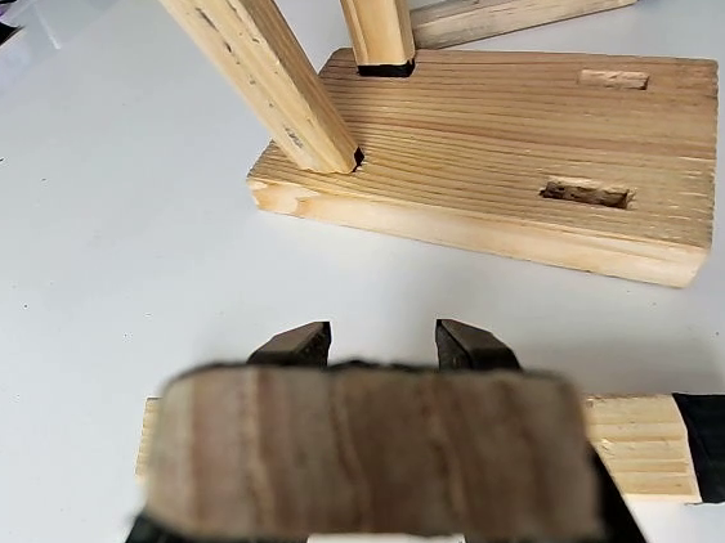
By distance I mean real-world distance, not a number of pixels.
distance from the point at x=18, y=488 to the point at x=408, y=198 is roughly 25.1 cm
Of the point at x=618, y=458 and the point at x=286, y=128, the one sitting further away is the point at x=286, y=128.
From the lens, the point at x=18, y=488 is about 19.3 cm away.
The camera is separated from the point at x=408, y=198 by 20.8 cm.
The camera depth at the point at x=455, y=210 is 19.5 cm.
In camera coordinates, the point at x=184, y=469 has a depth of 5.4 cm.
Looking through the camera, the point at x=325, y=508 is about 5.0 cm away.
